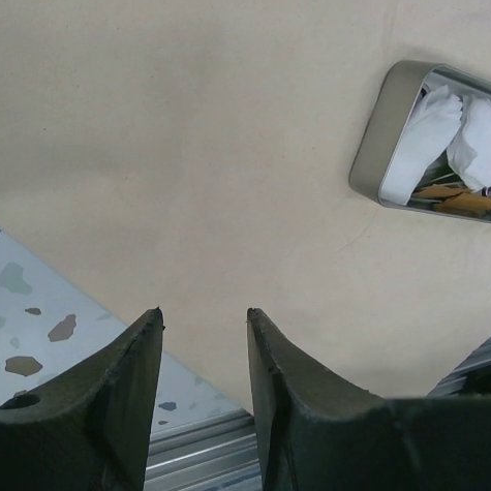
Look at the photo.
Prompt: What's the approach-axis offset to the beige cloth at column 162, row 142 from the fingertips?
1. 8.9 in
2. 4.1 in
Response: 2. 4.1 in

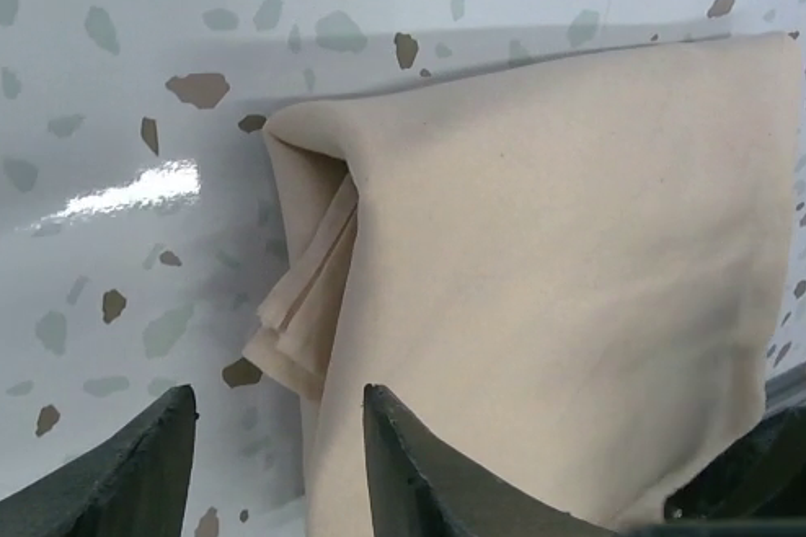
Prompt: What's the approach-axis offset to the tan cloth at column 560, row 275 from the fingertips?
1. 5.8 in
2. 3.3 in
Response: 2. 3.3 in

